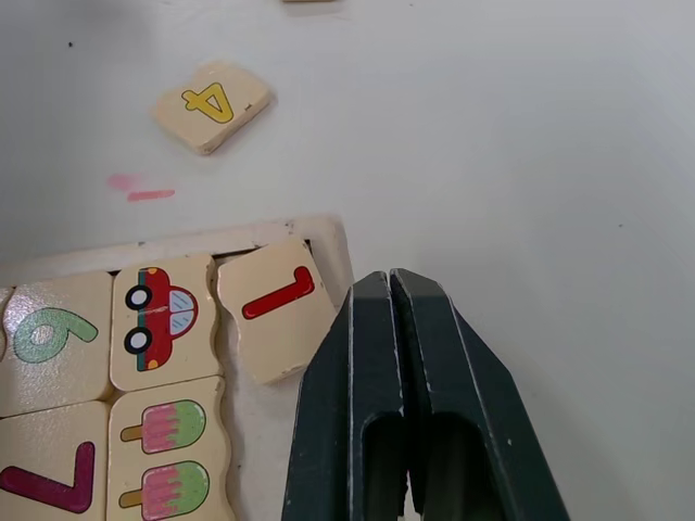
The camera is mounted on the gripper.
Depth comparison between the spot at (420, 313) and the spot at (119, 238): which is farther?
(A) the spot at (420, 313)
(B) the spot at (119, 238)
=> (B)
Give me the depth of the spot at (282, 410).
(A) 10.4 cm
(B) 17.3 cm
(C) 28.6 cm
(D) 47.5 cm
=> (A)
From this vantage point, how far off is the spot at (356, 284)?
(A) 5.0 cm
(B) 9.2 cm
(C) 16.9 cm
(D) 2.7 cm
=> (B)
